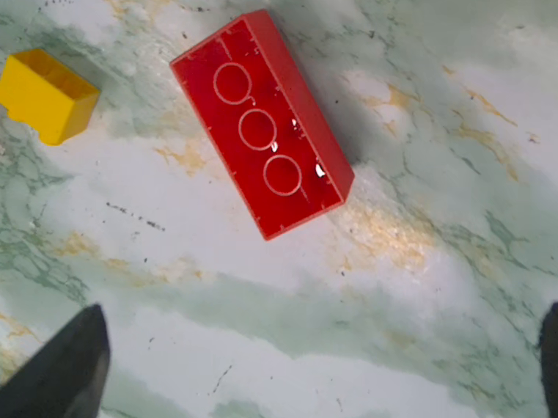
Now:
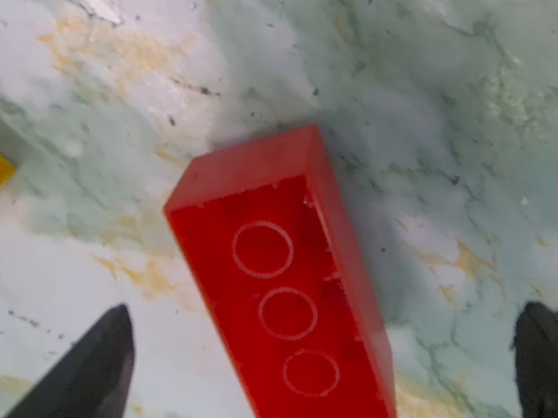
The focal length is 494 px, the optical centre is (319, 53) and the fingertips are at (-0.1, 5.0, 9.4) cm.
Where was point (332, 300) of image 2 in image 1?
[281, 110]
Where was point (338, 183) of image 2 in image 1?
[289, 49]
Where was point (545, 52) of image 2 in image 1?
out of view
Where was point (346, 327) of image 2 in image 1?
[294, 129]
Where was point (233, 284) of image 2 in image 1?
[219, 112]
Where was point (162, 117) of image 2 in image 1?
[178, 34]
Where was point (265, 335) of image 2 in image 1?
[246, 149]
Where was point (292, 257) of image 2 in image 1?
[251, 84]
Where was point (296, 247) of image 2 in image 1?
[251, 76]
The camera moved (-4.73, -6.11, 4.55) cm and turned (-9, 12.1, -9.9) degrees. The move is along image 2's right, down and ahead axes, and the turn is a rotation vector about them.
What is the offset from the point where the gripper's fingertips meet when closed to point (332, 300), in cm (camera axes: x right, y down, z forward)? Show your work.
In image 1: (281, 110)
Lens distortion: small
With the camera's turn undone = (281, 110) rotated by (9, -12.1, 9.9) degrees = (171, 16)
Disparity in y = 16 - 300 = -284 px
Pixels from centre = 16 - 53 = -37 px
Depth = (focal length × move down - pixels from centre × move ahead) / disparity = (494 × (-6.11) - (-37) × 4.55) / (-284) = (-3018.34 - (-168.35)) / (-284) = -2849.99 / (-284) = 10.0 cm
Right of the camera ≈ 0.3 cm
Down from the camera ≈ 4.7 cm
From the fingertips = (right, down, depth) - fingertips = (0.3, 4.7, 10.0) - (-0.1, 5.0, 9.4) = (0.4, -0.3, 0.6) cm
Between the fingers? maybe
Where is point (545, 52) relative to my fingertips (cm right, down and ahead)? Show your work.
In image 1: out of view, so can't triangulate
Depth ≈ 11.0 cm
Right of the camera = (x - centre x) × depth / focal length = (545 - 319) × 11.0 / 494 = 5.0 cm
Down from the camera = (y - centre y) × depth / focal length = (52 - 53) × 11.0 / 494 = 0.0 cm
From the fingertips = (right, down, depth) - fingertips = (5.0, 0.0, 11.0) - (-0.1, 5.0, 9.4) = (5.1, -5.0, 1.6) cm
Between the fingers? no
